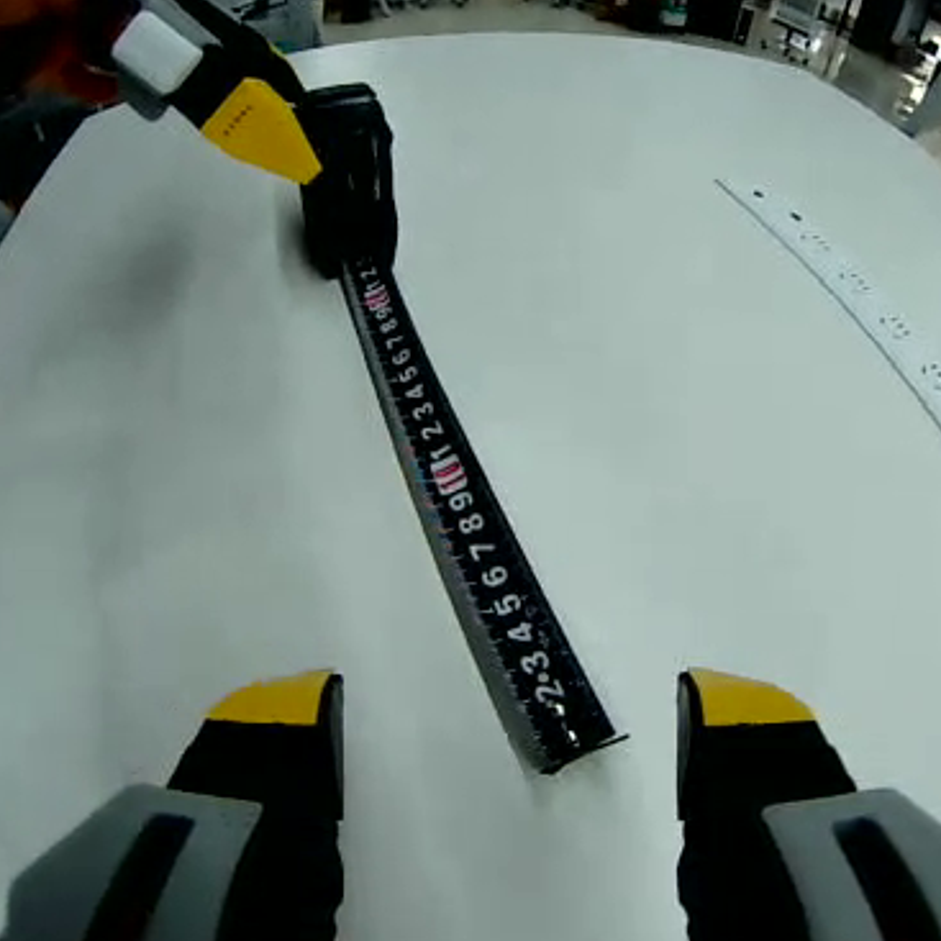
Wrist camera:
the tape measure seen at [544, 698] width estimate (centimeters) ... 2.5
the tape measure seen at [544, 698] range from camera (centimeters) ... 13.9
